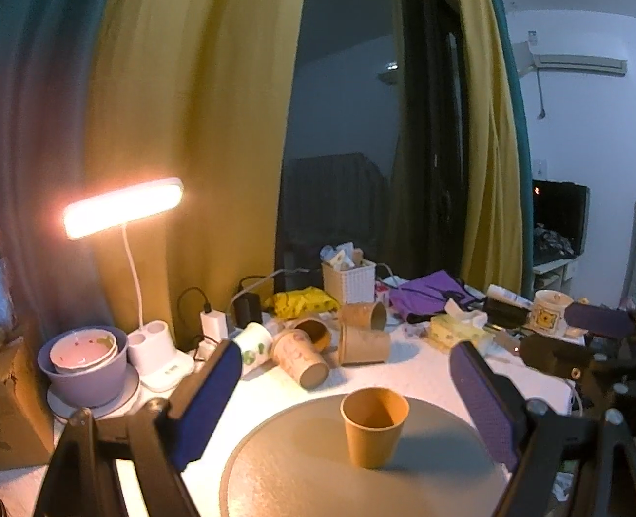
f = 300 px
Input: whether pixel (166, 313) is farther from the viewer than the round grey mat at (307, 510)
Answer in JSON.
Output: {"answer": true}
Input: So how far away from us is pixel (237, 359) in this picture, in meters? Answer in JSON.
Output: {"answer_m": 0.109}
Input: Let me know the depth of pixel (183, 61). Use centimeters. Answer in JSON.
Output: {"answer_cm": 40.5}
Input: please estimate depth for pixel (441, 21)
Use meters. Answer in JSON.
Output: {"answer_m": 1.163}
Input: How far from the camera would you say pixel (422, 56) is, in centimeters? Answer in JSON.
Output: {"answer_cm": 117.4}
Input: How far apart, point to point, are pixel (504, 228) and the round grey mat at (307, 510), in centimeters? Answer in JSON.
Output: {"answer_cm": 134.6}
